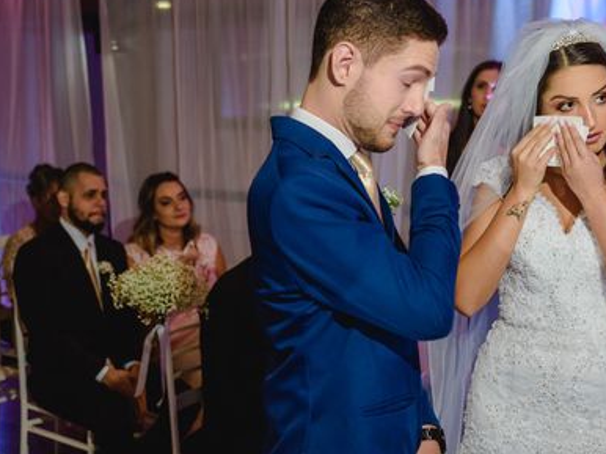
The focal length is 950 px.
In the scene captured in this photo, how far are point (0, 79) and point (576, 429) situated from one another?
248 inches

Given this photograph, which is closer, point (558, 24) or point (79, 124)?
point (558, 24)

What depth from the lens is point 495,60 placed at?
189 inches

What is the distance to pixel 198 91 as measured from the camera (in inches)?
247

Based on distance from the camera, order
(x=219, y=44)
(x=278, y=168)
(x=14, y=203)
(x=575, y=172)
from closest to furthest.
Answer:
1. (x=278, y=168)
2. (x=575, y=172)
3. (x=219, y=44)
4. (x=14, y=203)

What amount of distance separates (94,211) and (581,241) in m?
2.68

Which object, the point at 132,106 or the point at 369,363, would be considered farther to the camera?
the point at 132,106

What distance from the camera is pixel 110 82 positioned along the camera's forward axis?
6679 millimetres

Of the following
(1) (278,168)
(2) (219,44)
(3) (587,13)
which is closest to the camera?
(1) (278,168)

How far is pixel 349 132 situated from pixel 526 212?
871 mm

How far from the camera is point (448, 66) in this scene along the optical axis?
199 inches

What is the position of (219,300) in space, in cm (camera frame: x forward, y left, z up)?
(319, 28, -25)

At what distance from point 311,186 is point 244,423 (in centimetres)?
191

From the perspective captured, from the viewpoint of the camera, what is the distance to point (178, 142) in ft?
20.9

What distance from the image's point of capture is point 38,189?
19.1 feet

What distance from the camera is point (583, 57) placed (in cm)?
236

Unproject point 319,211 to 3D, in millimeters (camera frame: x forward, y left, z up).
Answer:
(1526, -26, 25)

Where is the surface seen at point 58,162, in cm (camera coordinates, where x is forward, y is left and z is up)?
(716, 182, 48)

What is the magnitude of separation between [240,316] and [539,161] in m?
1.26

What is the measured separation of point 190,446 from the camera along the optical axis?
3.46 meters

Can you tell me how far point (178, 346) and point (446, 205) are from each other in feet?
9.66

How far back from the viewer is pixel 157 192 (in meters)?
5.00

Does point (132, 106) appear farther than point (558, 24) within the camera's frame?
Yes
